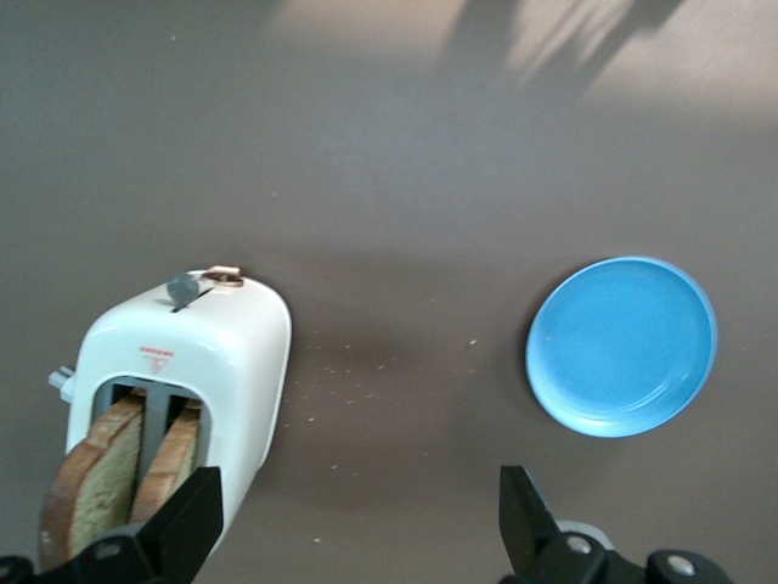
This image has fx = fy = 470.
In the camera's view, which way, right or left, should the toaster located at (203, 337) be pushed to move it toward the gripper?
right
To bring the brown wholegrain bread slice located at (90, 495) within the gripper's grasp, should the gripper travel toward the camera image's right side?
no
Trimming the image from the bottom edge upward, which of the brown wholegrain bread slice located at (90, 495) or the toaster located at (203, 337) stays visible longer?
the toaster
